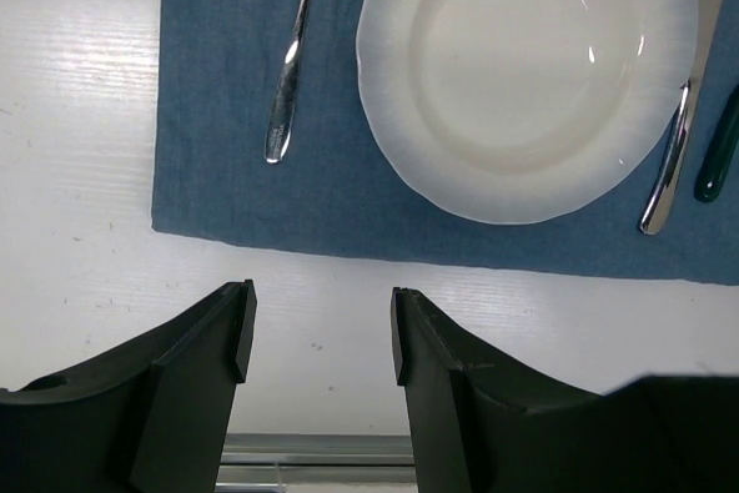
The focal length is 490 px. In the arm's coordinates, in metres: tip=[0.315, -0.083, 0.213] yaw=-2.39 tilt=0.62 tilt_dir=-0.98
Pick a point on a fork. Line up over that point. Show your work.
Fork: at (280, 119)
Where the gripper would land: (300, 190)
Error right in the image ≈ -0.013 m
Error up in the image ≈ 0.048 m
Image right, in the arm's axes = (cos(yaw), sin(yaw)) = (cos(-2.39), sin(-2.39)) = (-0.731, -0.683)
Image up, in the arm's axes = (-sin(yaw), cos(yaw)) = (0.683, -0.731)
Move = error right × image right + error up × image up = -0.013 × (-0.731, -0.683) + 0.048 × (0.683, -0.731) = (0.042, -0.026) m
New position = tip + move = (0.315, -0.083) + (0.042, -0.026) = (0.357, -0.109) m
Length of the move = √(0.042² + (-0.026)²) = 0.049 m
Already lined up (within 0.02 m)? 0.049 ≥ 0.02, so no
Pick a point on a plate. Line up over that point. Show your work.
Plate: at (527, 61)
Where the gripper would land: (300, 190)
Error right in the image ≈ 0.150 m
Error up in the image ≈ 0.084 m
Image right, in the arm's axes = (cos(yaw), sin(yaw)) = (cos(-2.39), sin(-2.39)) = (-0.731, -0.683)
Image up, in the arm's axes = (-sin(yaw), cos(yaw)) = (0.683, -0.731)
Move = error right × image right + error up × image up = 0.150 × (-0.731, -0.683) + 0.084 × (0.683, -0.731) = (-0.052, -0.164) m
New position = tip + move = (0.315, -0.083) + (-0.052, -0.164) = (0.263, -0.247) m
Length of the move = √((-0.052)² + (-0.164)²) = 0.172 m
Already lined up (within 0.02 m)? 0.172 ≥ 0.02, so no
